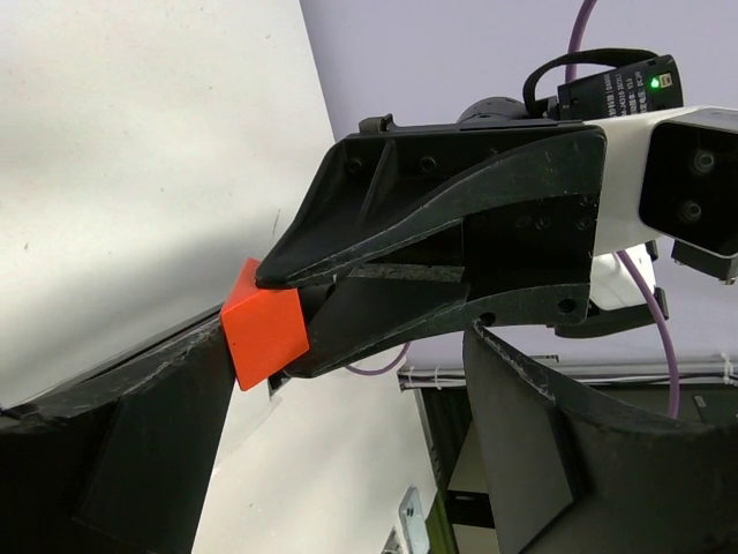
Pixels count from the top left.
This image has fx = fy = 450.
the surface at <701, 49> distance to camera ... 60 cm
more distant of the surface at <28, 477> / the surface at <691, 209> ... The surface at <691, 209>
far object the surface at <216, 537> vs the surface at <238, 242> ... The surface at <238, 242>
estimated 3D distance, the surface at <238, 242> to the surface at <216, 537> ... 33 cm
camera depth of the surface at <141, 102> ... 46 cm
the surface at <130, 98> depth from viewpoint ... 45 cm
